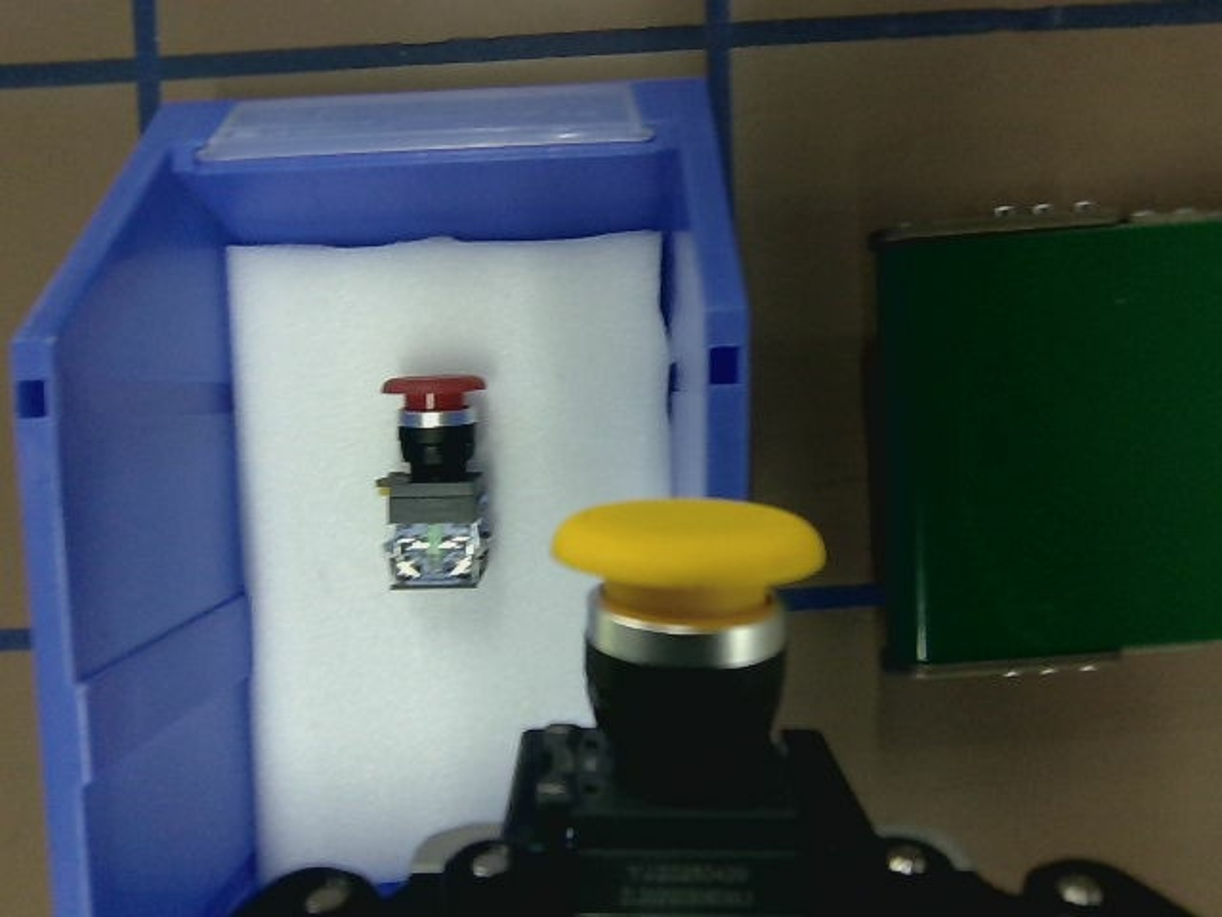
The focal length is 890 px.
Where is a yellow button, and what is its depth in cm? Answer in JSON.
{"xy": [680, 558], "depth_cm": 13.3}
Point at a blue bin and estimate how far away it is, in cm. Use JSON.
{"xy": [121, 352], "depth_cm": 27.9}
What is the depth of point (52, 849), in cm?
25.3
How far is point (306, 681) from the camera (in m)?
0.36
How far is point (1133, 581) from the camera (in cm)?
31.9
